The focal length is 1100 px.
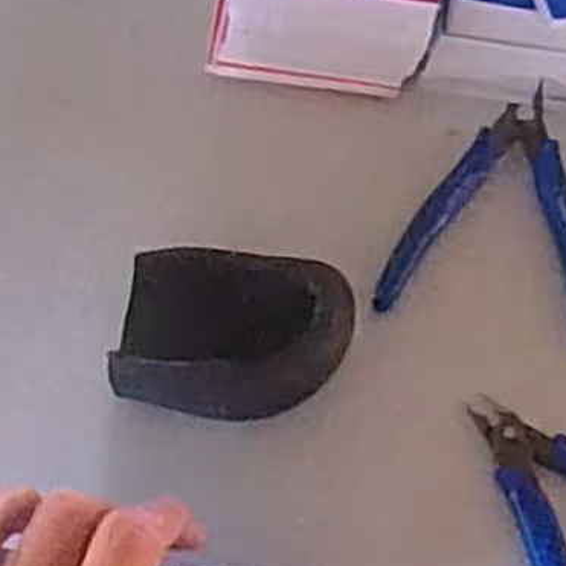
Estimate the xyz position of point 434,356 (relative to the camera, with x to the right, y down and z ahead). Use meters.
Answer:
(0.058, 0.029, 0.431)

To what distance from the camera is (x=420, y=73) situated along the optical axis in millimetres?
481

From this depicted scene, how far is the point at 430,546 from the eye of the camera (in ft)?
1.307

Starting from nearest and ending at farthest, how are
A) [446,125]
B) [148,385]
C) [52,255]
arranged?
[148,385]
[52,255]
[446,125]

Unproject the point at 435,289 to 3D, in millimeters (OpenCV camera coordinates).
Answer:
(60, 3, 439)

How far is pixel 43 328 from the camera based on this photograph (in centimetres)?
42.0

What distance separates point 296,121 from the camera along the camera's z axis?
48.6cm

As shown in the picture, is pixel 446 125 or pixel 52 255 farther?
pixel 446 125

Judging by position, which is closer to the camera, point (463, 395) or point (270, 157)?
point (463, 395)

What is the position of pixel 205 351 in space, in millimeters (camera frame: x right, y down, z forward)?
(-29, 25, 404)

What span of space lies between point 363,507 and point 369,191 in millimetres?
137

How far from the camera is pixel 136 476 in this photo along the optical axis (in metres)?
0.400

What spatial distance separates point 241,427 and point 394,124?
156 mm

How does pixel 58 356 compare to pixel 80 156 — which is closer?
pixel 58 356

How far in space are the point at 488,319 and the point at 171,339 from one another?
0.125 meters

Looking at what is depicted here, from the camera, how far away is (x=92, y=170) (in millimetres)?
460

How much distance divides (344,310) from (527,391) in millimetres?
78

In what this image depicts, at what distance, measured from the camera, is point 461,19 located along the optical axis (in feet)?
1.483

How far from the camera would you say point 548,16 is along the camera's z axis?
0.439 meters

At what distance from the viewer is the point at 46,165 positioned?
1.503 ft

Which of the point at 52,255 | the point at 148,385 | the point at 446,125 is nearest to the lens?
the point at 148,385

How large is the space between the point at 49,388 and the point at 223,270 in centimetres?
7.9

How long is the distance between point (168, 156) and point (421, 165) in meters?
0.108
